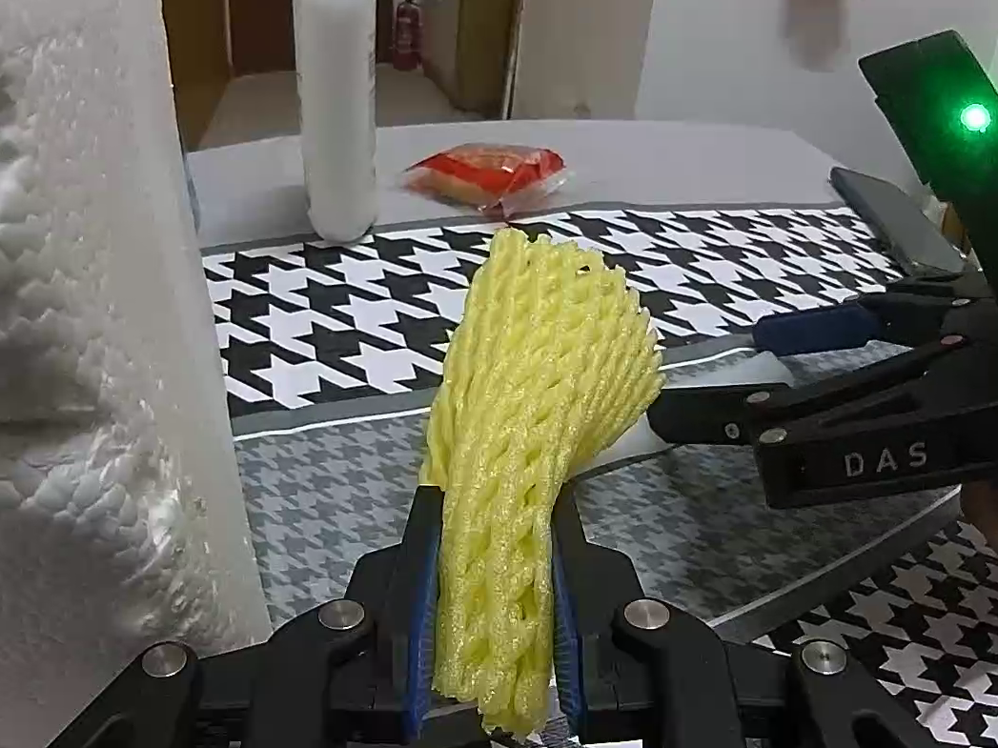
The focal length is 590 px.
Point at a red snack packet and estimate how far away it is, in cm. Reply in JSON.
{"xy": [504, 179], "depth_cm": 30.8}
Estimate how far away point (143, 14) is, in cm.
10.1
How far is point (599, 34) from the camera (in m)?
1.35
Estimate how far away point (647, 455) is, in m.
0.20
